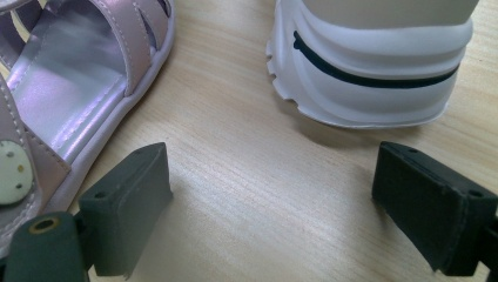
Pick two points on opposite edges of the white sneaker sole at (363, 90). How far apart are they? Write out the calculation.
True size ~ 3.6 cm
Opposite edges: (359, 126), (370, 29)
Apparent size = sqrt((370 - 359)**2 + (126 - 29)**2) = 98 px
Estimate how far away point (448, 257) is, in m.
0.061
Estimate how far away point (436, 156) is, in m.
0.109
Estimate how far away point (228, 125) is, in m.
0.118
